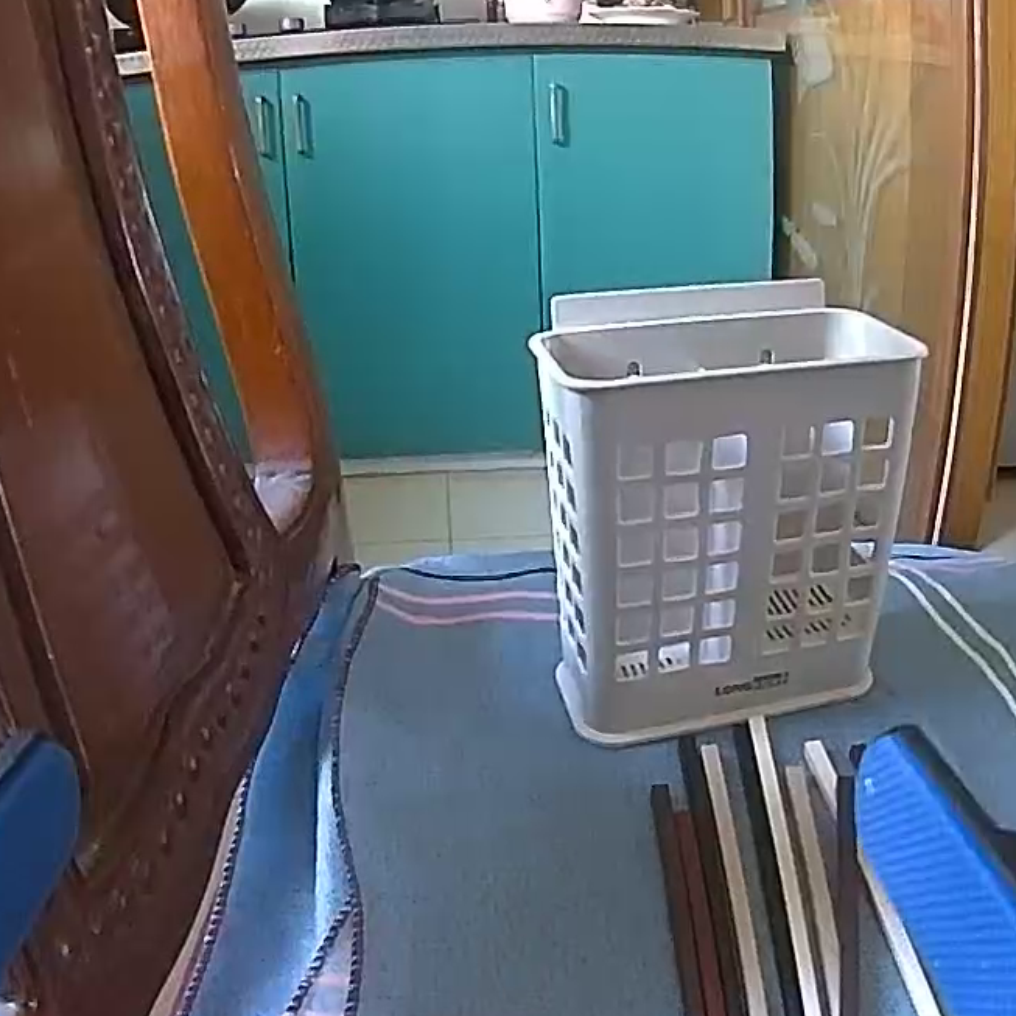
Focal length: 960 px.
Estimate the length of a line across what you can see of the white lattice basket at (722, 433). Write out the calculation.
Real span: about 18.0 cm
Edges: (723, 287), (757, 712)
Apparent span = sqrt((757 - 723)^2 + (712 - 287)^2) = 426 px
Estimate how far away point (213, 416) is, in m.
0.313
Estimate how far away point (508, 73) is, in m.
1.489
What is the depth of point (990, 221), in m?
0.986
